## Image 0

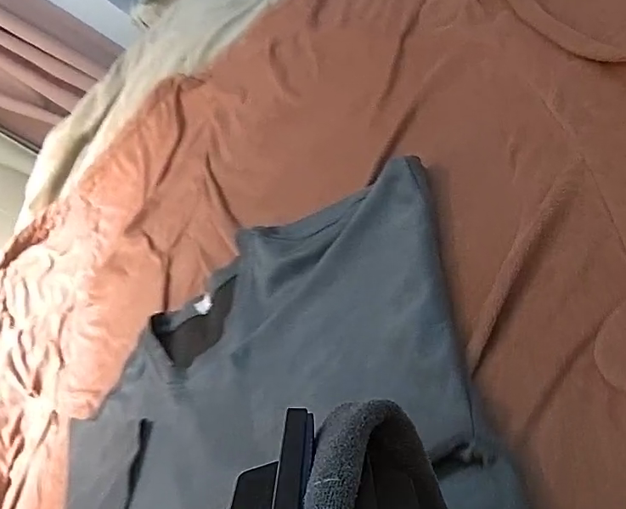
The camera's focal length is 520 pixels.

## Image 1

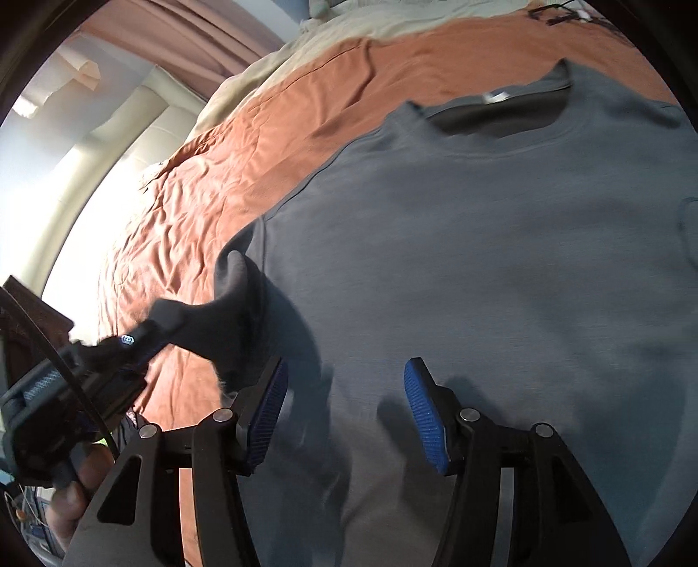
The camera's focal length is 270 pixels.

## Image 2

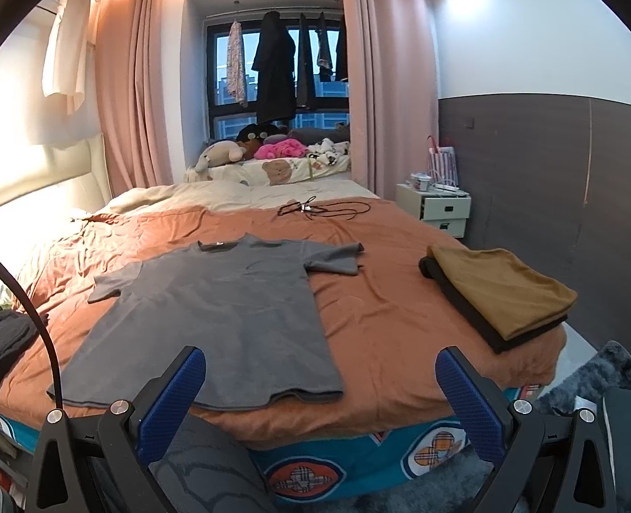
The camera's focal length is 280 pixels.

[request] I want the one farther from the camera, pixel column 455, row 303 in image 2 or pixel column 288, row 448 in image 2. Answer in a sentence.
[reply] Measured from the camera, the farther of pixel column 455, row 303 in image 2 and pixel column 288, row 448 in image 2 is pixel column 455, row 303 in image 2.
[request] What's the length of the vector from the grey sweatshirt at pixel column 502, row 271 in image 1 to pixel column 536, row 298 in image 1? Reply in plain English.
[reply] Straight-line distance, the grey sweatshirt at pixel column 502, row 271 in image 1 to pixel column 536, row 298 in image 1: 1.0 in.
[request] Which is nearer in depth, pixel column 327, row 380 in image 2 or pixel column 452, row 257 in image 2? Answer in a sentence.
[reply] In the comparison between pixel column 327, row 380 in image 2 and pixel column 452, row 257 in image 2, the closer to the camera is pixel column 327, row 380 in image 2.
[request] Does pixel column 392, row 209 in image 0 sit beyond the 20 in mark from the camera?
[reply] no
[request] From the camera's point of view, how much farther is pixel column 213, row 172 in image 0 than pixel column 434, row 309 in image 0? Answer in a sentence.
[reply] Relative to pixel column 434, row 309 in image 0, pixel column 213, row 172 in image 0 is further back by 14.8 in.
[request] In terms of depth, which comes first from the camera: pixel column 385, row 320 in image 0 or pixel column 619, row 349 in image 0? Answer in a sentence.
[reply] Comparing how far pixel column 385, row 320 in image 0 and pixel column 619, row 349 in image 0 are from the camera, the nearer is pixel column 619, row 349 in image 0.
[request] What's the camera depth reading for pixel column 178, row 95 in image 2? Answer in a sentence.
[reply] Looking through the camera, pixel column 178, row 95 in image 2 is about 60.3 in away.
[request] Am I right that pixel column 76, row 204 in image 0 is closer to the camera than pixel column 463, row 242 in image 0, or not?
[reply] no
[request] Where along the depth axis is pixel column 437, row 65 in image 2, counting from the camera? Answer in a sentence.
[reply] From where the picture was taken, pixel column 437, row 65 in image 2 is about 68.4 in away.
